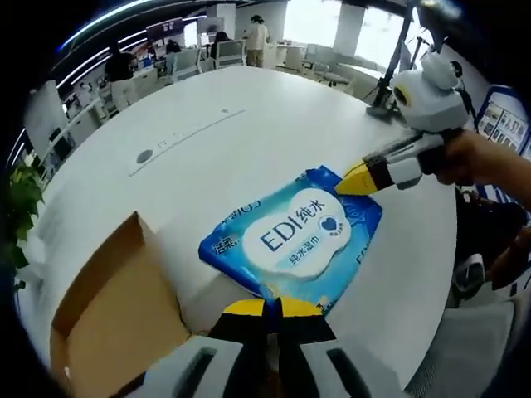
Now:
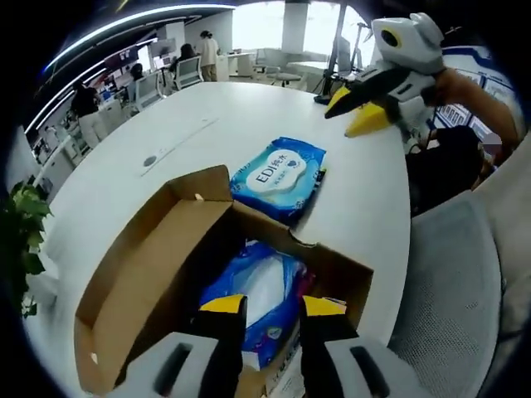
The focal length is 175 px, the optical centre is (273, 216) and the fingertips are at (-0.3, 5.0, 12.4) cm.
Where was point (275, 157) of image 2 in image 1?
[304, 200]
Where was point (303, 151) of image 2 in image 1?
[350, 202]
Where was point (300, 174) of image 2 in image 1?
[338, 251]
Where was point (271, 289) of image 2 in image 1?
out of view
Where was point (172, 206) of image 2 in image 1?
[140, 245]
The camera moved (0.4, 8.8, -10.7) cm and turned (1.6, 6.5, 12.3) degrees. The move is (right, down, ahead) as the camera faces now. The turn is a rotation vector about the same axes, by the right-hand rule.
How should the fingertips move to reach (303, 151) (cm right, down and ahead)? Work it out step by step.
Same point in image 1: (350, 202)
Lens distortion: small
Corrected for the turn = (350, 202) rotated by (-1.6, -6.5, -12.3) degrees = (323, 194)
Parallax in y = 194 - 151 = 43 px
Pixels from centre = 194 - 216 = -22 px
Depth = (focal length * move down - pixels from centre * move ahead) / parallax = (175 * 8.8 - (-22) * (-10.7)) / 43 = (1540 - 235.4) / 43 = 1304.6 / 43 = 30.3 cm
Right of the camera ≈ 5.4 cm
Down from the camera ≈ -11.9 cm
From the fingertips = (right, down, depth) - fingertips = (5.4, -11.9, 30.3) - (-0.3, 5.0, 12.4) = (5.7, -16.9, 17.9) cm
If I closed now, would that point be between the fingertips? no
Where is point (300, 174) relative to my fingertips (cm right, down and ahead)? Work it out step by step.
Same point in image 1: (338, 251)
Lens distortion: small
Corrected for the turn = (338, 251) rotated by (-1.6, -6.5, -12.3) degrees = (323, 243)
Parallax in y = 243 - 174 = 69 px
Pixels from centre = 243 - 216 = 27 px
Depth = (focal length * move down - pixels from centre * move ahead) / parallax = (175 * 8.8 - 27 * (-10.7)) / 69 = (1540 - (-288.9)) / 69 = 1828.9 / 69 = 26.5 cm
Right of the camera ≈ 4.2 cm
Down from the camera ≈ -6.5 cm
From the fingertips = (right, down, depth) - fingertips = (4.2, -6.5, 26.5) - (-0.3, 5.0, 12.4) = (4.5, -11.5, 14.1) cm
If I closed now, would that point be between the fingertips? no
